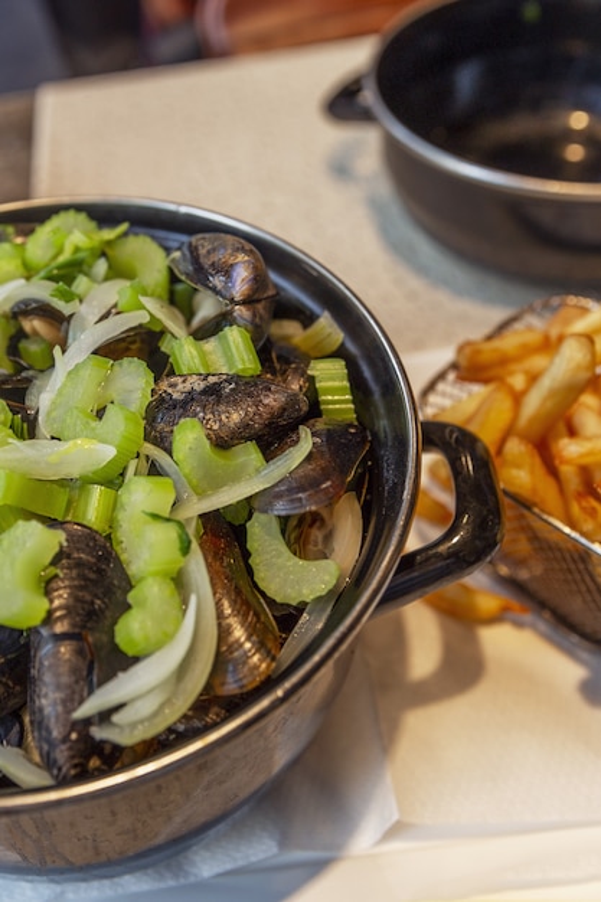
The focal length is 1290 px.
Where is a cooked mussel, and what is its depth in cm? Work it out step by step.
Pixel: (77, 650)
Endpoints: (59, 780), (88, 529)
Size in the image = √((88 - 59)² + (780 - 529)²) = 253 px
Real size ≈ 6.0 cm
Depth = focal length × real size / size in the image = 1290 × 6.0 / 253 = 30.6 cm
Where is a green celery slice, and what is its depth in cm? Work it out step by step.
Pixel: (149, 529)
Endpoints: (140, 476), (156, 575)
Size in the image = √((156 - 140)² + (575 - 476)²) = 100 px
Real size ≈ 2.5 cm
Depth = focal length × real size / size in the image = 1290 × 2.5 / 100 = 32.2 cm
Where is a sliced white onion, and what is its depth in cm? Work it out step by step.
Pixel: (188, 667)
Endpoints: (134, 744), (203, 556)
Size in the image = √((203 - 134)² + (744 - 556)²) = 200 px
Real size ≈ 4.8 cm
Depth = focal length × real size / size in the image = 1290 × 4.8 / 200 = 31.0 cm
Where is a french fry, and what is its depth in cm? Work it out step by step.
Pixel: (555, 388)
Endpoints: (521, 437), (590, 337)
Size in the image = √((590 - 521)² + (437 - 337)²) = 121 px
Real size ≈ 3.8 cm
Depth = focal length × real size / size in the image = 1290 × 3.8 / 121 = 40.5 cm
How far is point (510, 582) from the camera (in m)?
0.440
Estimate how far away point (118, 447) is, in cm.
33.7
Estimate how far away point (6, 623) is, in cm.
31.1
